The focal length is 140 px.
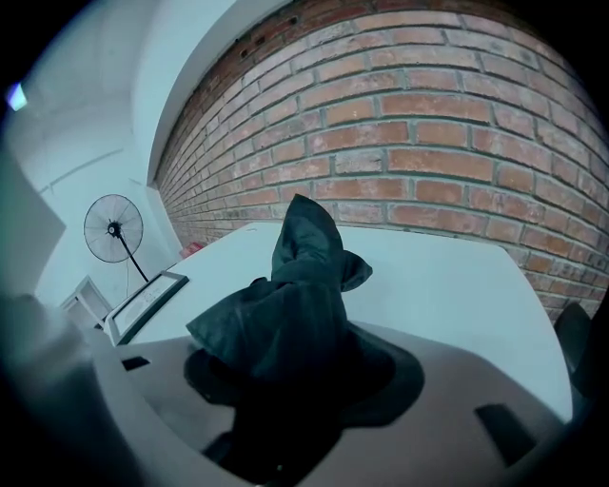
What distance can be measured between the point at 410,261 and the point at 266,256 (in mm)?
288

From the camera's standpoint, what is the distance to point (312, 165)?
334mm

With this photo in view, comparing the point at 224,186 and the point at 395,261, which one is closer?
the point at 395,261

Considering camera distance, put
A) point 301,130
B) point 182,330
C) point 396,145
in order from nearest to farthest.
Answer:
point 182,330, point 396,145, point 301,130

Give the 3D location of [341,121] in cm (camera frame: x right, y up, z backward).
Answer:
(8.1, 27.1, -24.8)

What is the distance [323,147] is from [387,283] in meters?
0.318

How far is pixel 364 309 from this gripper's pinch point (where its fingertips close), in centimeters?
10.5

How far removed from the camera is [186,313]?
0.198 m

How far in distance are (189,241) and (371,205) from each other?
1.880 m

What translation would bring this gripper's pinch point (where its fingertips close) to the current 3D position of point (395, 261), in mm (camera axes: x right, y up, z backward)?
(166, 28, -117)

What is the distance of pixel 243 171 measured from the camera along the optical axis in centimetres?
47.1

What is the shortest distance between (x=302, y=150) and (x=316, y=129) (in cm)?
6.4

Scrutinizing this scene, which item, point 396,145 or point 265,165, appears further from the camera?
point 265,165

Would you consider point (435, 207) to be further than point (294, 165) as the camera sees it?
No

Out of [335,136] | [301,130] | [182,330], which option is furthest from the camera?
[301,130]

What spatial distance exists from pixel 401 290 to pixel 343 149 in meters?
0.300

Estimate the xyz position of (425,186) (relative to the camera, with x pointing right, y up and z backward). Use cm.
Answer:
(24.5, 12.0, -22.5)

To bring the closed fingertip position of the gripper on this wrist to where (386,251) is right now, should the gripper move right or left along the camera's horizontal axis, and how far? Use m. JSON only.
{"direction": "right", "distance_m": 0.164}

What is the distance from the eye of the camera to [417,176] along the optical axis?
0.225 meters

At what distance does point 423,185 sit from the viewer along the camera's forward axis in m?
0.226

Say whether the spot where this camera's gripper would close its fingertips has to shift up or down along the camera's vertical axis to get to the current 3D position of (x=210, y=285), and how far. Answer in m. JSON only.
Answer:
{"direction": "down", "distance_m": 0.027}

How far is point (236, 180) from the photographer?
0.512 m

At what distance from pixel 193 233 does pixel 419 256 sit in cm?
161.1

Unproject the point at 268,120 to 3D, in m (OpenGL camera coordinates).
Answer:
(-0.099, 0.359, -0.325)

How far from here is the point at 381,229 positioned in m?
0.317

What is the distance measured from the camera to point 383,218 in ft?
1.000

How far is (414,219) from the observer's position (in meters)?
0.266
